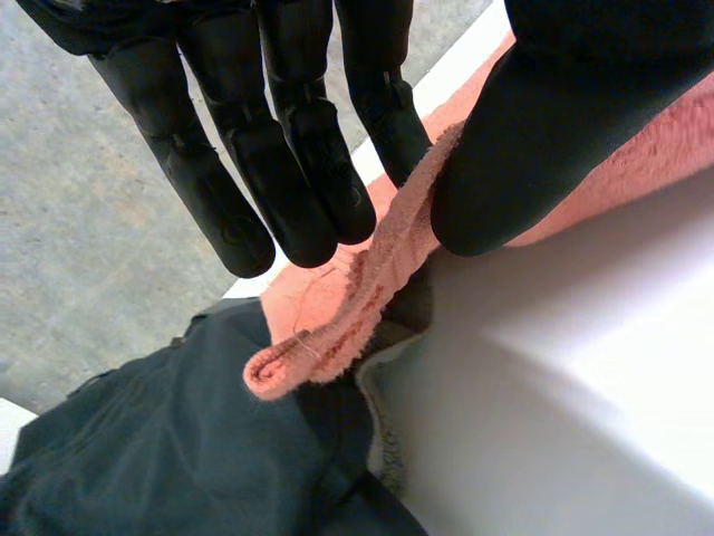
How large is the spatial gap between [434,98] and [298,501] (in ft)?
1.63

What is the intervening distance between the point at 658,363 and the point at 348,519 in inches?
5.03

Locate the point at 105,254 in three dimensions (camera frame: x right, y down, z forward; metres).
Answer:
(-0.301, -0.021, 0.519)

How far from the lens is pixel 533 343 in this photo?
0.20 meters

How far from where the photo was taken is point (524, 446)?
0.564 feet

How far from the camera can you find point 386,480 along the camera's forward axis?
0.612 feet

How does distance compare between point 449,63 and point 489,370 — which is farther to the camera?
point 449,63

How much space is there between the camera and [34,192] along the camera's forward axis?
477mm

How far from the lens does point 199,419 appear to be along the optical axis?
20.2cm

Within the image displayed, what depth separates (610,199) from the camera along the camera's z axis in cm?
21.0

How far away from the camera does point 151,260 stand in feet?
1.78

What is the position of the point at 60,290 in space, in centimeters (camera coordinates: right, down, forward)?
(-34.9, 2.3, 51.0)

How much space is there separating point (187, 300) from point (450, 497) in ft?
1.56

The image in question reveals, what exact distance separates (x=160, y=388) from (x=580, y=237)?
279 mm

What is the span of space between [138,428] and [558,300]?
0.792 ft

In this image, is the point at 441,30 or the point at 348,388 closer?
the point at 348,388

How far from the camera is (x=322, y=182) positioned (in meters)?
0.13

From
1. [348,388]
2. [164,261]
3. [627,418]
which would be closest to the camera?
[627,418]

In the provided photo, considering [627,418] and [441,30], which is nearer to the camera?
[627,418]

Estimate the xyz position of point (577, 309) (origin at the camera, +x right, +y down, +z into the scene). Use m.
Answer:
(0.098, 0.017, 0.196)

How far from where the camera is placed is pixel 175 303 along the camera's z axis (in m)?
0.56

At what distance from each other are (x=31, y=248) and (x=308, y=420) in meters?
0.48

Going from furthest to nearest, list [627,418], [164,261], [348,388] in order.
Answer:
[164,261], [348,388], [627,418]
